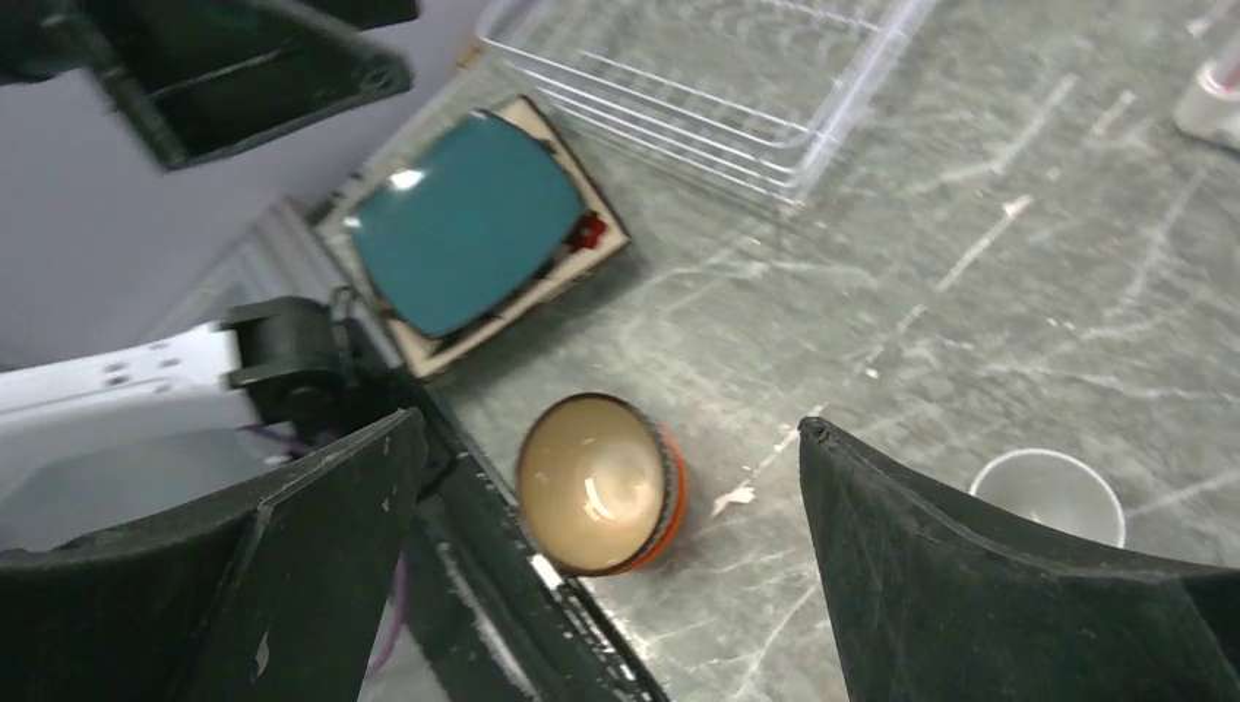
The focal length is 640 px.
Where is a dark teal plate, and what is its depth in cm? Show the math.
Pixel: (462, 223)
Edge pixels: (379, 293), (549, 154)
Span in the image = √((549 - 379)² + (293 - 154)²) = 220 px
Actual span ≈ 18.6 cm
Depth = focal length · actual span / span in the image = 640 · 18.6 / 220 = 54.1 cm
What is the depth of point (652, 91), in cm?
59.8
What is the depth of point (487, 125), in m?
0.568
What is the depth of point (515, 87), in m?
0.658
